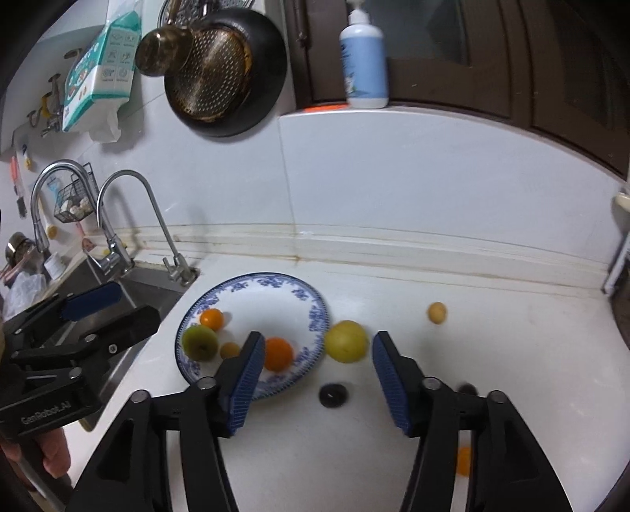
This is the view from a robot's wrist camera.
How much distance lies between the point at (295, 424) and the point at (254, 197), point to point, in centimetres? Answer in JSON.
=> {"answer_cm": 35}
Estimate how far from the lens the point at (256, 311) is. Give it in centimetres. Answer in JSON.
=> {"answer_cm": 34}
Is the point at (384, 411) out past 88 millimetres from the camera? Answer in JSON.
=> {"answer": true}
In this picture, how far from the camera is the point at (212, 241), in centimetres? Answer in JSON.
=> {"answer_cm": 47}
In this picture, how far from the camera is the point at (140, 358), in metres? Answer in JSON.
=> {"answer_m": 0.28}
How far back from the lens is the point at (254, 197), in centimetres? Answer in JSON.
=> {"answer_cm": 39}
